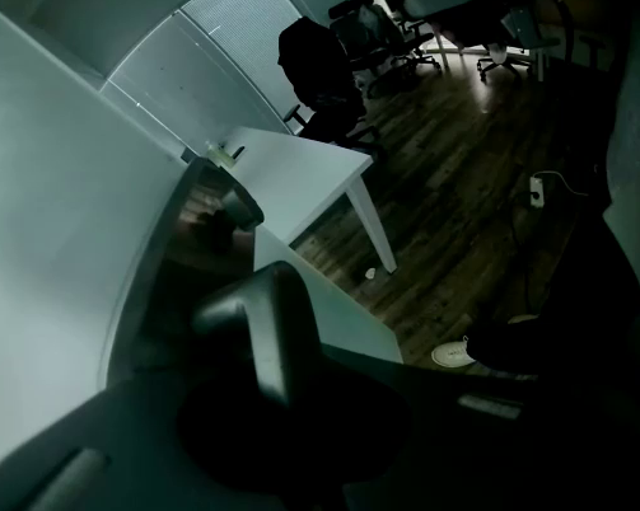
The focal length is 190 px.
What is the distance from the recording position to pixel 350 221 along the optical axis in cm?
136.3

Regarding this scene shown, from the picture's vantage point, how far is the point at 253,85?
71.76 inches

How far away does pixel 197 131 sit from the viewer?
1.825 m

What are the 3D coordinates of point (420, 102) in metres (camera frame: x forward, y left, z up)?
(1.564, -1.083, 1.534)

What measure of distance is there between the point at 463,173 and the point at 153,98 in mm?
3094

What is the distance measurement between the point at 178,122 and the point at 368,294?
272.5 centimetres

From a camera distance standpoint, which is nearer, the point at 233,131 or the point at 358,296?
the point at 358,296

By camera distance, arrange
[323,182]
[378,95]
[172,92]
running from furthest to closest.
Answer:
[378,95] > [172,92] > [323,182]

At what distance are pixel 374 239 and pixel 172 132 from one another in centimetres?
260.0

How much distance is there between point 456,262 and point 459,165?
2.311 feet

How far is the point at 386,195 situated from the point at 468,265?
0.705 meters

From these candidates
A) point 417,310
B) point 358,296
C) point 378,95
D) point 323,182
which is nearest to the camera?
point 323,182

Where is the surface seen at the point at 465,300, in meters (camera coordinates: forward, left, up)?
(0.815, -0.689, -0.214)

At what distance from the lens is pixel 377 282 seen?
107.6 centimetres

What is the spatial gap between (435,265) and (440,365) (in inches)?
19.12

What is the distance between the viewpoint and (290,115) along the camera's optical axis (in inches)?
52.36

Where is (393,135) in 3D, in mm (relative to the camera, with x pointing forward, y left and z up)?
(1549, -700, 1077)

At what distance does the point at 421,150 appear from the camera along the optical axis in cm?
132.0

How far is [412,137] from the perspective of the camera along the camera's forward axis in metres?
1.420

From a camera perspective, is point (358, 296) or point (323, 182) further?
point (358, 296)

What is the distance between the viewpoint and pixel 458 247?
3.055ft

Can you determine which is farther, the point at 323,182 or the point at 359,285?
the point at 359,285

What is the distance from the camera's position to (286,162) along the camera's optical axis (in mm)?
665
